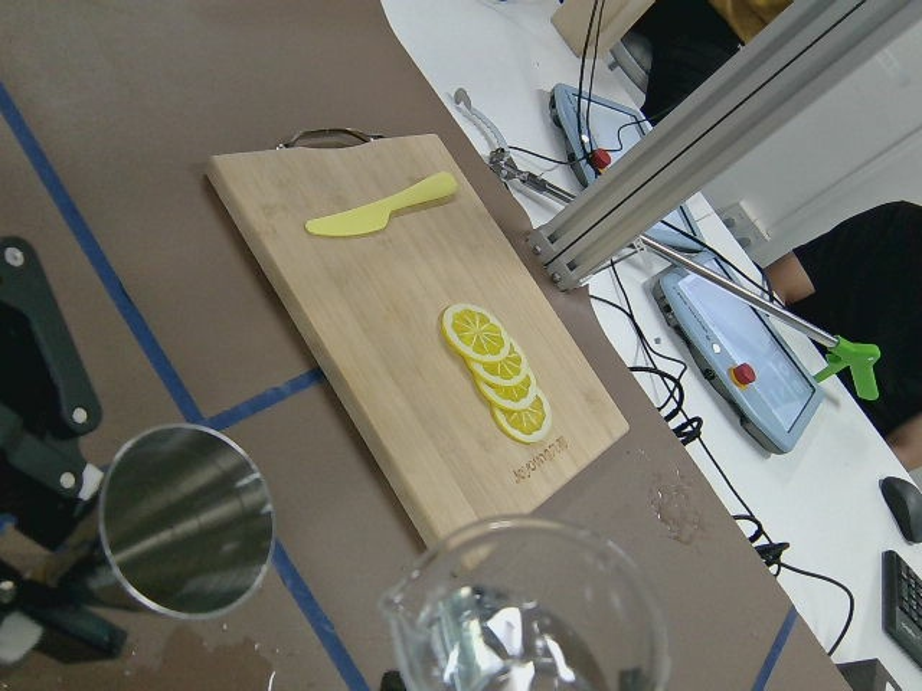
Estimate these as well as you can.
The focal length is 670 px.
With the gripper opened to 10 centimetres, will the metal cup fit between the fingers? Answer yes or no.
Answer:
Yes.
